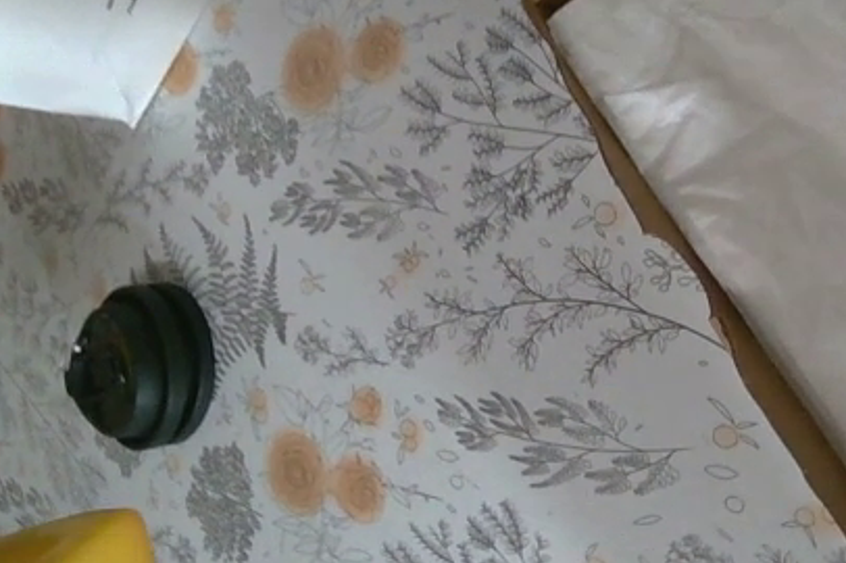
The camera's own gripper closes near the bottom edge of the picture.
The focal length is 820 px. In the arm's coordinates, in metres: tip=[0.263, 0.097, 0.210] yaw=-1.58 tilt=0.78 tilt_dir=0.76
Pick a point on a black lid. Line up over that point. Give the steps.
Black lid: pixel (140, 363)
Where the gripper would land: (819, 402)
Gap right in the picture ≈ -0.328 m
Gap up in the picture ≈ 0.002 m
Picture right, in the arm's axes = (cos(yaw), sin(yaw)) = (cos(-1.58), sin(-1.58)) = (-0.009, -1.000)
Picture up, in the arm's axes = (-sin(yaw), cos(yaw)) = (1.000, -0.009)
Move = gap right × picture right + gap up × picture up = -0.328 × (-0.009, -1.000) + 0.002 × (1.000, -0.009) = (0.005, 0.328) m
Target = tip + move = (0.263, 0.097) + (0.005, 0.328) = (0.268, 0.425) m
Distance to move = √(0.005² + 0.328²) = 0.328 m
Lined up already (within 0.02 m)? 0.328 ≥ 0.02, so no
